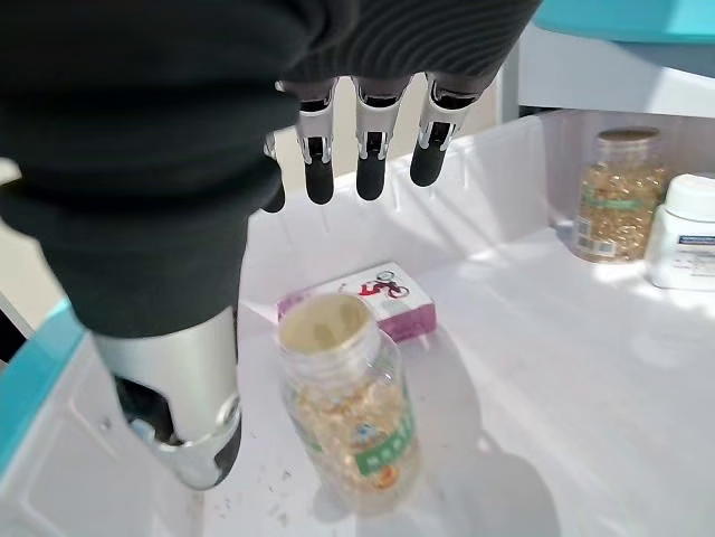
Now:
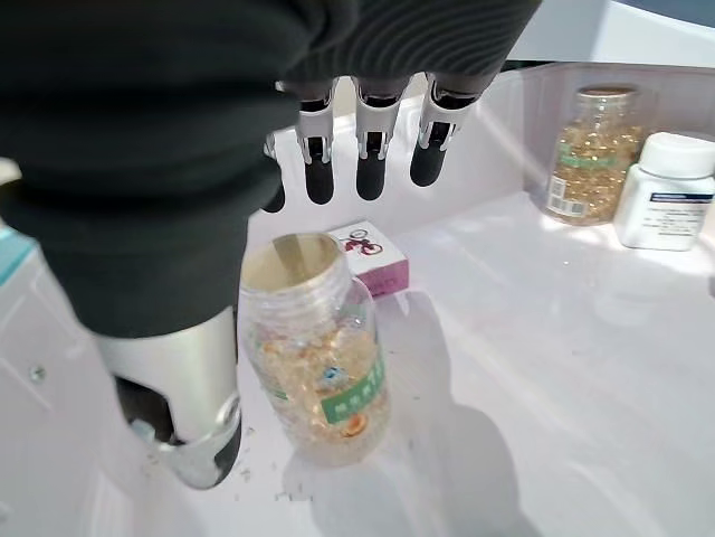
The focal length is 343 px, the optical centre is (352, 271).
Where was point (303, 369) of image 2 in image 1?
[337, 424]
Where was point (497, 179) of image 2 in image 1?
[522, 219]
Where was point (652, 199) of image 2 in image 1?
[681, 241]
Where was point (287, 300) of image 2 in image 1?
[323, 362]
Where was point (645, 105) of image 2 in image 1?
[666, 150]
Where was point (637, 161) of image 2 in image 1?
[663, 202]
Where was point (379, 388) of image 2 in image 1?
[409, 441]
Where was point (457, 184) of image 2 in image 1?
[481, 224]
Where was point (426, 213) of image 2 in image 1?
[451, 253]
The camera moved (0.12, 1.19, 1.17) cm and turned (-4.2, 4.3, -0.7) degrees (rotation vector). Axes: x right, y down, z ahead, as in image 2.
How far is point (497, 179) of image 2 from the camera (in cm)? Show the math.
Same point in image 1: (522, 219)
Lens distortion: small
With the camera's turn undone = (522, 219) rotated by (4.2, -4.3, 0.7) degrees = (494, 197)
Shift in y = 197 - 179 = 18 px
Pixels from centre = 197 - 271 = -74 px
Depth = (focal length · move down - pixels from centre · move ahead) / shift = (343 · 1.19 - (-74) · 1.17) / 18 = (408.17 - (-86.58)) / 18 = 494.75 / 18 = 27.5 cm
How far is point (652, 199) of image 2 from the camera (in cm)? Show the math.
Same point in image 1: (681, 241)
Lens distortion: small
With the camera's turn undone = (681, 241) rotated by (4.2, -4.3, 0.7) degrees = (638, 222)
Shift in y = 222 - 199 = 23 px
Pixels from centre = 222 - 271 = -49 px
Depth = (focal length · move down - pixels from centre · move ahead) / shift = (343 · 1.19 - (-49) · 1.17) / 23 = (408.17 - (-57.33)) / 23 = 465.5 / 23 = 20.2 cm
